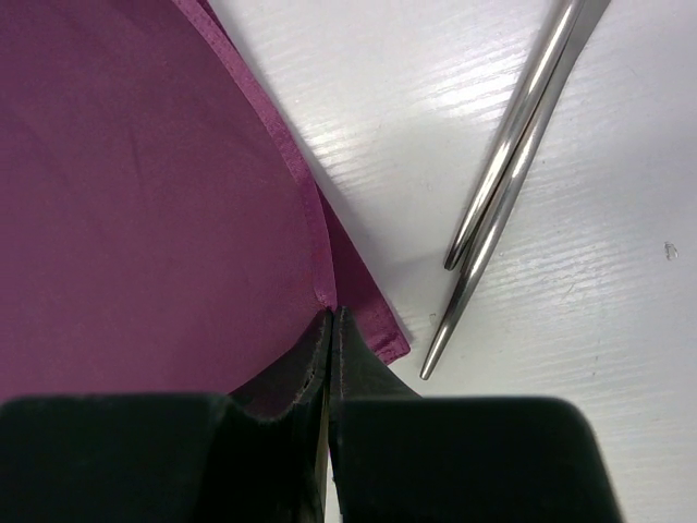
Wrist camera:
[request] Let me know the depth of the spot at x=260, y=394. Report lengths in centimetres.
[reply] roughly 7.7 centimetres
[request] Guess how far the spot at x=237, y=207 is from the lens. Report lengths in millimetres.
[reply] roughly 179 millimetres
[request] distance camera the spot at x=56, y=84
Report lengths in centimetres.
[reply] roughly 17.8 centimetres
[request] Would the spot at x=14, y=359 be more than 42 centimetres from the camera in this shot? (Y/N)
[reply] N
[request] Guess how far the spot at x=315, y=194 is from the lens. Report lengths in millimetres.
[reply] roughly 171 millimetres
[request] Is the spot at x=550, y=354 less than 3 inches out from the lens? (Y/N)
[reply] N
